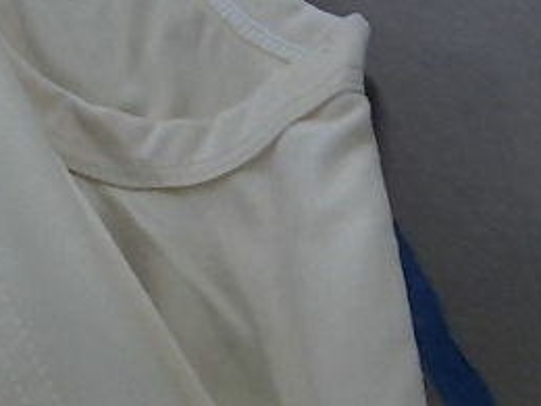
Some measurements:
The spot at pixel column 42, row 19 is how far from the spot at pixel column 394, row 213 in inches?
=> 4.3 inches
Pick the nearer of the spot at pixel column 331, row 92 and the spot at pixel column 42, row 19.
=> The spot at pixel column 331, row 92
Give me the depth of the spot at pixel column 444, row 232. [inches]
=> 8.4 inches
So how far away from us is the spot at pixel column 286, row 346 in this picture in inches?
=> 8.1 inches
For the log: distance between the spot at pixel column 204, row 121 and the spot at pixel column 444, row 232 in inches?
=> 2.5 inches
